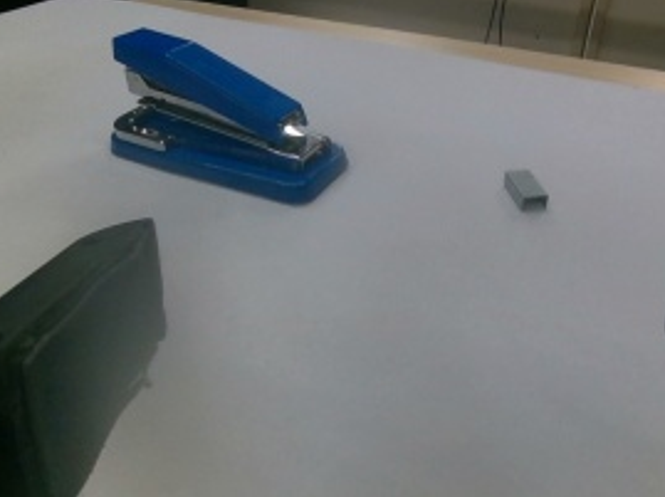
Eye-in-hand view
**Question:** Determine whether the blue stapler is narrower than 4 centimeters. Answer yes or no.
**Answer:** no

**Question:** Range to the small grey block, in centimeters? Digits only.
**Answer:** 25.8

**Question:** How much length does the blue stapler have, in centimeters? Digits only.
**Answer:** 12.3

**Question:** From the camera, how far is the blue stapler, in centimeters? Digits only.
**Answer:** 27.9

